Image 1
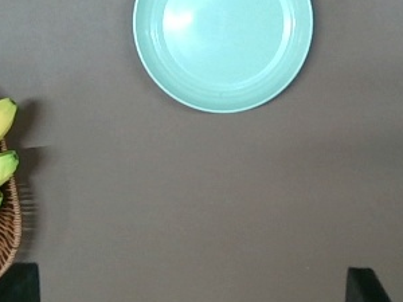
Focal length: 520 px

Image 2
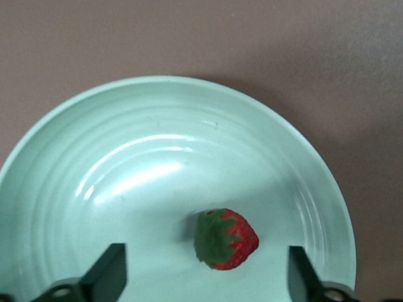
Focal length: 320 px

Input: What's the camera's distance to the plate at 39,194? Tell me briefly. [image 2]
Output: 18.8 cm, roughly.
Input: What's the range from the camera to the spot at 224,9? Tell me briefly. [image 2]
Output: I'd say 17.5 cm.
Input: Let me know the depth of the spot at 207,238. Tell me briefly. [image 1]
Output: 64.2 cm.
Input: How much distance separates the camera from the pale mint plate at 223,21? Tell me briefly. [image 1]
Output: Depth: 58.2 cm.
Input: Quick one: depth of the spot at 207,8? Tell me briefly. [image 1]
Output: I'd estimate 58.0 cm.
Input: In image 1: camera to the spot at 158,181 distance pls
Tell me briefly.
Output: About 63.1 cm from the camera.
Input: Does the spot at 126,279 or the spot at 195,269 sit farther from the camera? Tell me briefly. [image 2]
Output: The more distant is the spot at 195,269.
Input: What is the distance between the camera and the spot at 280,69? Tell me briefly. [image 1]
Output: It's about 58.1 cm away.
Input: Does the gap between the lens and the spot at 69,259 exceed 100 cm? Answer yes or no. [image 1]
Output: No
